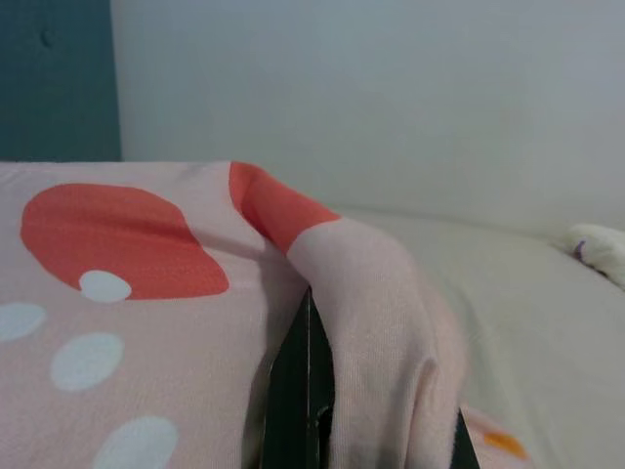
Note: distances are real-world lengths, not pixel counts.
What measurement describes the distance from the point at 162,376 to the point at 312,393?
0.101 ft

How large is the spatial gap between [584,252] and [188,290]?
42.27 inches

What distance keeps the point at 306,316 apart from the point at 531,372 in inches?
22.59

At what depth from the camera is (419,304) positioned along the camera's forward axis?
0.08m

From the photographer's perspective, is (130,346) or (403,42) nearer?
(130,346)

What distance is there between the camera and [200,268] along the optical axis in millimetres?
111

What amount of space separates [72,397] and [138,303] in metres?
0.03

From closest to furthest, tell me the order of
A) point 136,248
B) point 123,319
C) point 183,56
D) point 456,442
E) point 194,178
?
point 456,442
point 123,319
point 136,248
point 194,178
point 183,56

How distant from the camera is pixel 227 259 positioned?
117mm

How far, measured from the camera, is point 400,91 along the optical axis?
0.90 m

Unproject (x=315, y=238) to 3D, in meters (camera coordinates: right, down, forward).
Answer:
(0.001, 0.002, 0.100)

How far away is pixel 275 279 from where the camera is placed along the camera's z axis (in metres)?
0.11

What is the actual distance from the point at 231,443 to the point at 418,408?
34 mm

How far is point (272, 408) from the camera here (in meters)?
0.07

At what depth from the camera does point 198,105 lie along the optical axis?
2.886 feet

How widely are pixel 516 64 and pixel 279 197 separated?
97.8 cm

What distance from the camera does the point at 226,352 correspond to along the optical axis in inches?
3.41

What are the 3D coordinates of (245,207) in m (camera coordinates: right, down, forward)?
(-0.022, -0.008, 0.132)

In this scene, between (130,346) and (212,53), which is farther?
(212,53)

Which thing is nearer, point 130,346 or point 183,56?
point 130,346

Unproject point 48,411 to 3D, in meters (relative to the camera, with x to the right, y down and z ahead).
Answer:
(-0.045, 0.031, 0.069)

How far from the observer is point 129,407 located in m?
0.07

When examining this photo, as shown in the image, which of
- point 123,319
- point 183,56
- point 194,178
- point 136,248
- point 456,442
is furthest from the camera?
point 183,56
